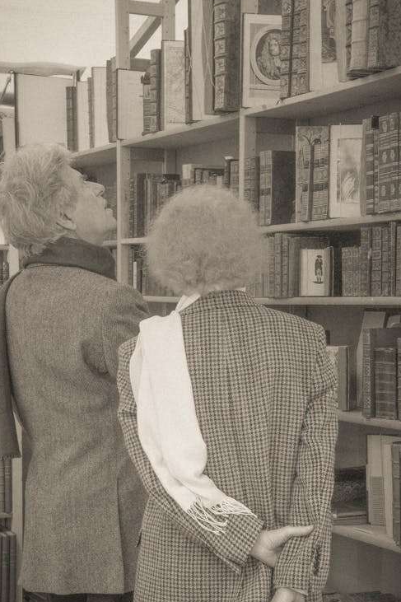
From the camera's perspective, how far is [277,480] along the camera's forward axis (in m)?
1.58

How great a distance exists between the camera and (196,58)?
3.00 meters

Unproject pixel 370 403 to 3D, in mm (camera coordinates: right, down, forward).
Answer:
(444, 266, 2417)

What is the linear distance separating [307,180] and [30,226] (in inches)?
35.8

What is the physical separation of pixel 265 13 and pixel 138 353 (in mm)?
1562

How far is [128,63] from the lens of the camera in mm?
3614

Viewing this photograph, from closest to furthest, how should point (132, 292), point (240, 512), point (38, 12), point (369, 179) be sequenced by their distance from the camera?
1. point (240, 512)
2. point (132, 292)
3. point (369, 179)
4. point (38, 12)

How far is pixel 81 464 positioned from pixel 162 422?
482 millimetres

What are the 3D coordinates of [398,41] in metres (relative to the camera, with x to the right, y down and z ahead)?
(0.47, -0.62, 2.24)

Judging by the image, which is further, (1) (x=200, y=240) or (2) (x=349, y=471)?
(2) (x=349, y=471)

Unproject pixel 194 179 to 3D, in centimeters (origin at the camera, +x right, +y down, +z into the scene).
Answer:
(-2, -42, 321)

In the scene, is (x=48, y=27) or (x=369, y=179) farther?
(x=48, y=27)

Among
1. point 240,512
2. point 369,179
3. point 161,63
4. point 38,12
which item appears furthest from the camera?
point 38,12

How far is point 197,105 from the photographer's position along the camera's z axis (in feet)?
9.98

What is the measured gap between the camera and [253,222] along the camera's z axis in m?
1.69

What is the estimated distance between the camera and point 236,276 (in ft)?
5.40

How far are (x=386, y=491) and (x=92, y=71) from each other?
2.21 metres

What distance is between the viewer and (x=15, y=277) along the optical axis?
2.14 m

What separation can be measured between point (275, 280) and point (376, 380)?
19.2 inches

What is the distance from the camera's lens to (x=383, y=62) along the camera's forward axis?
225cm

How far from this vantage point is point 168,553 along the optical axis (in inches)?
62.9

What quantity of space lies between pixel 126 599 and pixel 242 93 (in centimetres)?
153

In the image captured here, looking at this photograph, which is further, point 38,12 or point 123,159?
point 38,12
